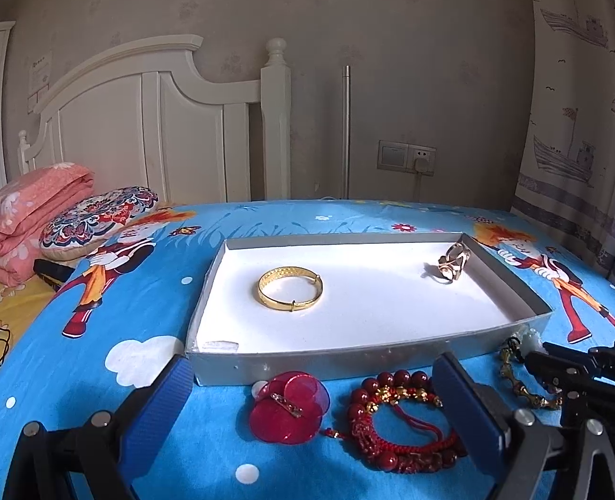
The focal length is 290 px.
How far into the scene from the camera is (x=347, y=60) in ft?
2.42

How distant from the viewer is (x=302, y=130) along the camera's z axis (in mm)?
847

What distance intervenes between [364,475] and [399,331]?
0.412 ft

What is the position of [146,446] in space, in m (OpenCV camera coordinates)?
(-0.048, 0.056, 0.062)

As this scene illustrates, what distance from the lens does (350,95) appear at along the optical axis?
30.71 inches

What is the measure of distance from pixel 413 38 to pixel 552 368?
3.000 feet

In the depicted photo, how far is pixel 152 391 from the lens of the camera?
7.5cm

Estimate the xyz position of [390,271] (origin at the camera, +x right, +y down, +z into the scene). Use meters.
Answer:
(0.089, 0.022, 0.306)

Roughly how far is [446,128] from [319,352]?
85.0 cm

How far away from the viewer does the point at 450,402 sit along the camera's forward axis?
0.08m

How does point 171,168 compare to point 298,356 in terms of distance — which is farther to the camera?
point 171,168

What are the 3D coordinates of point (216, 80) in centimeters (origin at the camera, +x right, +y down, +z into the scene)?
(-29.6, -56.0, 81.0)

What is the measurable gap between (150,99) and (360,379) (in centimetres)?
105.6

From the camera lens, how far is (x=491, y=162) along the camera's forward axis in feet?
2.54

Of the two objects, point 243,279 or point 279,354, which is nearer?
point 279,354

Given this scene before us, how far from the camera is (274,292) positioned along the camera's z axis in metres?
0.27

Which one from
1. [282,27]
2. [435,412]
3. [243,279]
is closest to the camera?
[435,412]

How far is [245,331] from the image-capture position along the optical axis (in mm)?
224

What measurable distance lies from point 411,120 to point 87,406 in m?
0.94

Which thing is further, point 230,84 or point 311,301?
point 230,84

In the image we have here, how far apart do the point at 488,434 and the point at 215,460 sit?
14.0 centimetres

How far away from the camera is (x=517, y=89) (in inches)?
25.71

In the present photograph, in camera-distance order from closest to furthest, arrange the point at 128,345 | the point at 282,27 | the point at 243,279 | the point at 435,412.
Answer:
the point at 435,412, the point at 128,345, the point at 243,279, the point at 282,27
